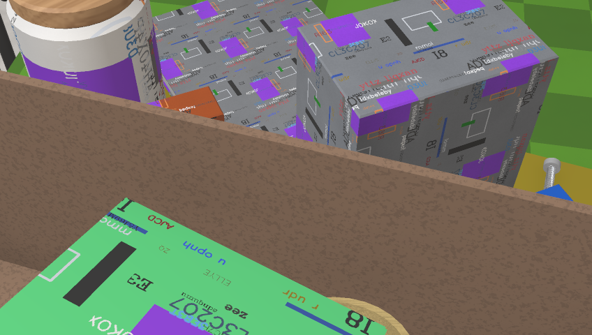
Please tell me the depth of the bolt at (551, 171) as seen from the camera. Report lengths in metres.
0.513
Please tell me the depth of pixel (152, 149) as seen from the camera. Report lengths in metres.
0.337
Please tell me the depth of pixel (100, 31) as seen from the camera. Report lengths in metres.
0.452
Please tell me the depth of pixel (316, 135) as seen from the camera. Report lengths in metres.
0.387
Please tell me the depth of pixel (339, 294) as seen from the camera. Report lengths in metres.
0.379
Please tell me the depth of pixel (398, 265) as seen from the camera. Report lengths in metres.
0.345
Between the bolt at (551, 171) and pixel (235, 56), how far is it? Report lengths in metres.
0.250
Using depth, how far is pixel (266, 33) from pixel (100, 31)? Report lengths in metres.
0.180
